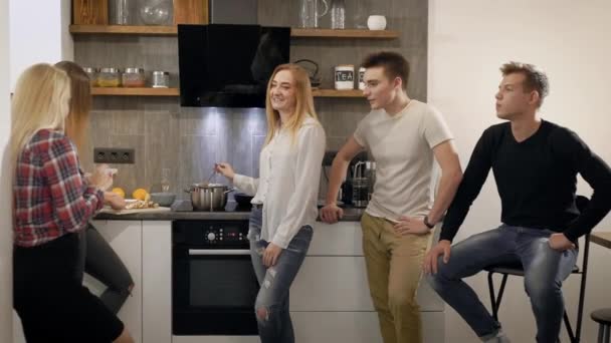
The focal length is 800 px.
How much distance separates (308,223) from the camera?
3.54 meters

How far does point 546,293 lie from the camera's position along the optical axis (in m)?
3.28

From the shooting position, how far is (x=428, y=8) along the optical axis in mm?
4504

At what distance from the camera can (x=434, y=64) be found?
4418mm

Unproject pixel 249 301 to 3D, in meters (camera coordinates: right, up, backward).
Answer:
(-0.29, -0.67, -4.11)

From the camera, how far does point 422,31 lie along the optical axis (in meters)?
4.60

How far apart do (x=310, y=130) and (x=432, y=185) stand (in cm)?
120

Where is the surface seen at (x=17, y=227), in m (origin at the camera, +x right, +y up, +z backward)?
(-1.00, -0.19, -2.76)

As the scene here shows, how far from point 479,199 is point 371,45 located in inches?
42.4

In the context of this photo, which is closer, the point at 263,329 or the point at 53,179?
the point at 53,179

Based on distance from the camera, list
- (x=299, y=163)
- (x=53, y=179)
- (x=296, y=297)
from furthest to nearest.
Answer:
1. (x=296, y=297)
2. (x=299, y=163)
3. (x=53, y=179)

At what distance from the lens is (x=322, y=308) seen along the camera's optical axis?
13.4 feet

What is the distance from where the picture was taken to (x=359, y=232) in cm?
405

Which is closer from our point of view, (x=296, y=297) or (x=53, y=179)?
(x=53, y=179)

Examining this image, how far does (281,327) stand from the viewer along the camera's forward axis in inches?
142

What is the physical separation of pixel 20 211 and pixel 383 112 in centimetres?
175

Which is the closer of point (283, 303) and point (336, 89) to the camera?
point (283, 303)

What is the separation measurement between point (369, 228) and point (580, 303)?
1.05m

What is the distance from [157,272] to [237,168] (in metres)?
0.88

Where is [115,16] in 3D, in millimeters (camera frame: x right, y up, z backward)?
(-1089, 887, -4555)

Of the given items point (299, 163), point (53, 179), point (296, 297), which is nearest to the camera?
point (53, 179)

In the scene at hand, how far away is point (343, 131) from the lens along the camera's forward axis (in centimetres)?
464

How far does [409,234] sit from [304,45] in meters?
1.47
